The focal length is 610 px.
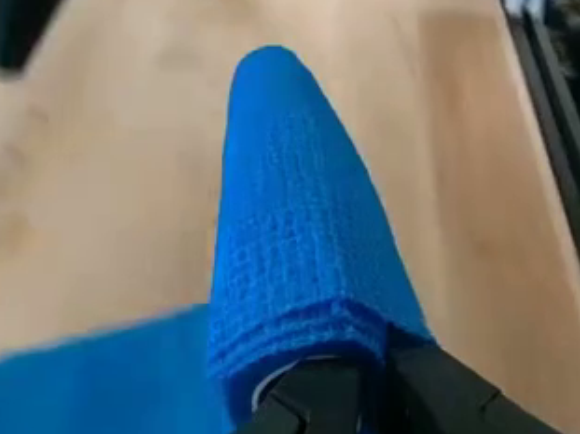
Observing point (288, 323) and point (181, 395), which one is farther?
point (181, 395)

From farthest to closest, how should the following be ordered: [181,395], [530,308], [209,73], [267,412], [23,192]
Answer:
[209,73]
[23,192]
[530,308]
[181,395]
[267,412]

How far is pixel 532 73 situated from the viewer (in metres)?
0.318

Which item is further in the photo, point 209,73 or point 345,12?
point 345,12

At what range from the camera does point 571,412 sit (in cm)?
19.1

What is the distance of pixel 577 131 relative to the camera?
0.949 ft

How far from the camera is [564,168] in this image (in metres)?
0.269

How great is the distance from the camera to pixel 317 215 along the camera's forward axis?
109mm

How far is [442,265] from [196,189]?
10.4 cm

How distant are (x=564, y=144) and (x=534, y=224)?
65 mm

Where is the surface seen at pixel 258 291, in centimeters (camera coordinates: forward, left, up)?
(9.6, 0.5, -1.2)

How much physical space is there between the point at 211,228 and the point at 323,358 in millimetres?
157

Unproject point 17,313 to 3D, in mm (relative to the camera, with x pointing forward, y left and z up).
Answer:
(207, 93, -33)

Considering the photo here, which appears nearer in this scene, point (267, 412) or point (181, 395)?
point (267, 412)

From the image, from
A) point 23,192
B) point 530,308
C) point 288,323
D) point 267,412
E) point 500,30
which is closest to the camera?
point 267,412

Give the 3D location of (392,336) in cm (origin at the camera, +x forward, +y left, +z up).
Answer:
(9.3, -1.6, -1.9)

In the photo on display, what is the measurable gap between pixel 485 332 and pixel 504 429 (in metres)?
0.155

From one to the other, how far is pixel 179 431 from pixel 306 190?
103 mm

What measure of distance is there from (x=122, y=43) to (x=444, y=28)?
17.8 centimetres

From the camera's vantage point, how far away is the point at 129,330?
20.4cm

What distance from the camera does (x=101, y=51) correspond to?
314 mm

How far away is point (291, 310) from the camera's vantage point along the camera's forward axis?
8.9 cm

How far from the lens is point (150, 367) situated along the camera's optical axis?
7.70 inches
